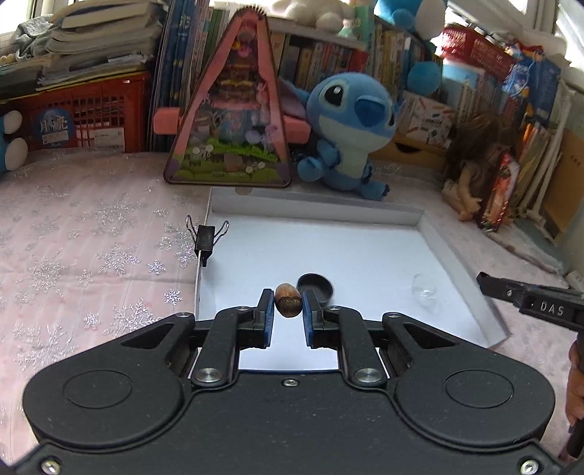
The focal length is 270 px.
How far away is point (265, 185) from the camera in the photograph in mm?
389

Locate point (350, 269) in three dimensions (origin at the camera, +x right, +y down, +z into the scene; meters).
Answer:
(0.063, 0.041, 0.283)

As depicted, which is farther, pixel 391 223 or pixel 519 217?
pixel 519 217

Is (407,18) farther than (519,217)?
No

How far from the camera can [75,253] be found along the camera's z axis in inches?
8.29

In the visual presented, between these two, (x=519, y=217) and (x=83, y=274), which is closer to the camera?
(x=83, y=274)

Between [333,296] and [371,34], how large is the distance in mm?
474

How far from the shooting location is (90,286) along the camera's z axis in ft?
0.62

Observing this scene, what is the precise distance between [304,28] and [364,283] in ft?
1.35

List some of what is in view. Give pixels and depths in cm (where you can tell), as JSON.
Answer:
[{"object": "pink snowflake cloth", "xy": [91, 237], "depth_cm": 23.2}, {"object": "small brown acorn", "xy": [287, 300]}, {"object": "blue plush", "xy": [350, 127], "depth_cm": 35.7}, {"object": "black binder clip", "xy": [204, 237], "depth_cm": 22.4}, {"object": "white shallow box", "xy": [318, 209], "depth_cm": 33.5}, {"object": "small clear cup", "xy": [423, 286]}]

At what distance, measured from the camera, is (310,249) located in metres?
0.29

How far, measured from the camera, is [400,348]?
0.242 ft

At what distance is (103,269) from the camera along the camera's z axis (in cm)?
20.8

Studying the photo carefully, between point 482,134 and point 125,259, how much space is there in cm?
60.8

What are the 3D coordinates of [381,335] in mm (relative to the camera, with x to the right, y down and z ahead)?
(33, 39, 91)

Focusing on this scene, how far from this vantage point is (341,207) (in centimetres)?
34.0

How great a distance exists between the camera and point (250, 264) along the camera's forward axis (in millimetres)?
259

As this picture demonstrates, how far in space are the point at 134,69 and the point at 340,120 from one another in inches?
12.24
